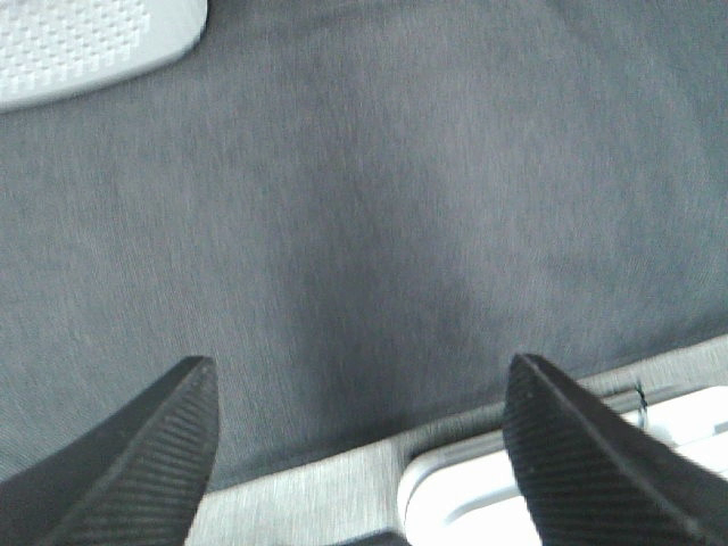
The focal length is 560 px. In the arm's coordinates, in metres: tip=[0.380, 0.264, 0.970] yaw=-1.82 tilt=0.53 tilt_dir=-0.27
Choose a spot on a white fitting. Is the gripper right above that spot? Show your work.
White fitting: pixel (482, 487)
Spot straight below the gripper: (348, 362)
Gap right in the picture ≈ 0.079 m
Gap up in the picture ≈ -0.068 m
Picture right, in the arm's axes = (cos(yaw), sin(yaw)) = (cos(-1.82), sin(-1.82)) = (-0.247, -0.969)
Picture up, in the arm's axes = (-sin(yaw), cos(yaw)) = (0.969, -0.247)
Move = gap right * picture right + gap up * picture up = 0.079 * (-0.247, -0.969) + (-0.068) * (0.969, -0.247) = (-0.085, -0.060) m
Target = tip + move = (0.380, 0.264) + (-0.085, -0.060) = (0.295, 0.204) m
Distance to move = sqrt((-0.085)^2 + (-0.060)^2) = 0.104 m
Lined up (within 0.02 m)? 0.104 >= 0.02, so no
